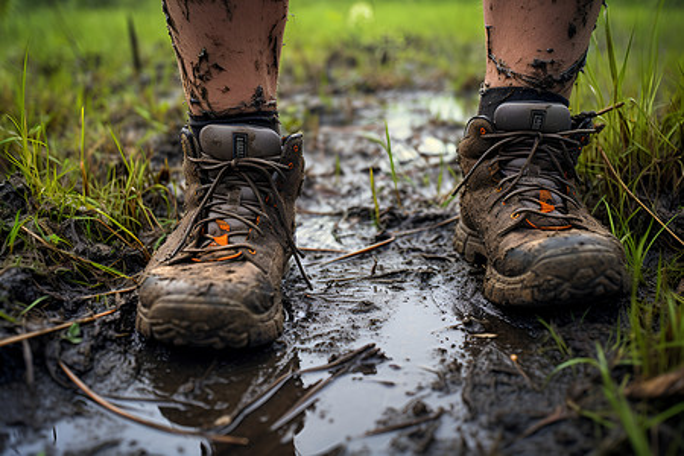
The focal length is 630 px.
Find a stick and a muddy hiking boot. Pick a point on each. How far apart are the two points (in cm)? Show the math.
Stick: pixel (145, 421), depth ≈ 44.2 cm
Muddy hiking boot: pixel (227, 240), depth ≈ 55.6 cm
Offset in the image plane ≈ 13.0 cm
Depth offset = 55.6 − 44.2 = 11.4 cm
Total distance = √(offset in the image plane² + depth offset²) = √(13.0² + 11.4²) = 17.3 cm
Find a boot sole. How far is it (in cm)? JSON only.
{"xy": [547, 275], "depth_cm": 50.6}
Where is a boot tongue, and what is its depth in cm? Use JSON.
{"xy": [228, 187], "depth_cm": 57.8}
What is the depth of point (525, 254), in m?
0.526
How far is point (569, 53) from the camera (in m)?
0.561
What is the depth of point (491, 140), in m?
0.598
